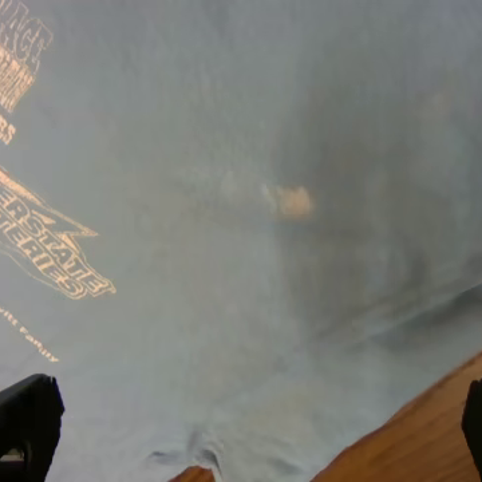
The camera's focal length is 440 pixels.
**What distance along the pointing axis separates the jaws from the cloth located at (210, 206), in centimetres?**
Approx. 10.8 cm

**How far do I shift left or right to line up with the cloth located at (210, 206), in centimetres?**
2.3 cm left

